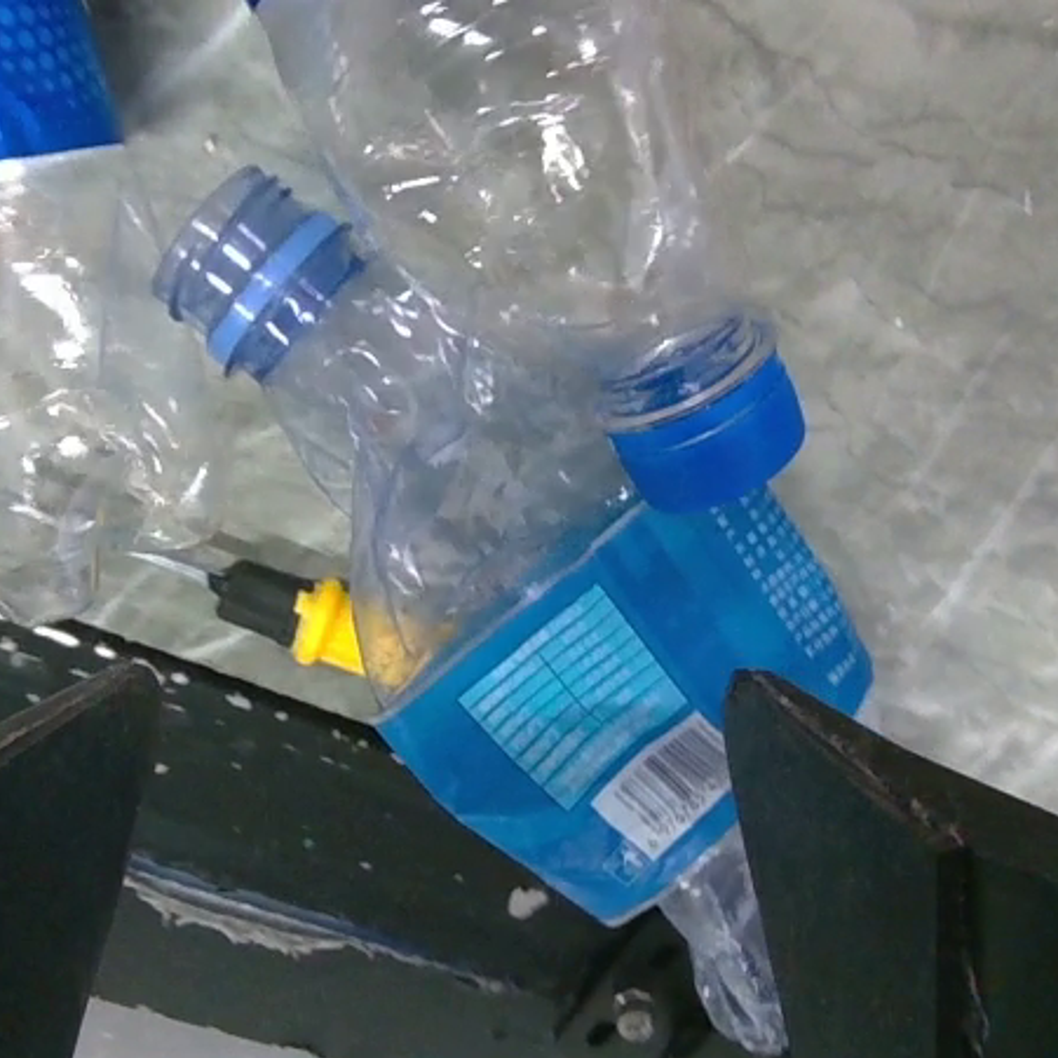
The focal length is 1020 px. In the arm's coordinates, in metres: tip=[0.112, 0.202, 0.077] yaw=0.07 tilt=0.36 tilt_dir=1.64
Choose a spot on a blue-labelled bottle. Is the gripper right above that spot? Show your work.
Blue-labelled bottle: at (568, 599)
Where the gripper would land: (452, 531)
Gap right in the picture: about 0.022 m
Gap up in the picture: about -0.012 m
Picture right, in the arm's axes = (cos(yaw), sin(yaw)) = (cos(0.07), sin(0.07)) = (0.998, 0.070)
Picture up, in the arm's axes = (-sin(yaw), cos(yaw)) = (-0.070, 0.998)
Move = gap right * picture right + gap up * picture up = 0.022 * (0.998, 0.070) + (-0.012) * (-0.070, 0.998) = (0.023, -0.010) m
New position = tip + move = (0.112, 0.202) + (0.023, -0.010) = (0.135, 0.192) m
Length of the move = sqrt(0.023^2 + (-0.010)^2) = 0.025 m
Lined up (within 0.02 m)? 0.025 >= 0.02, so no
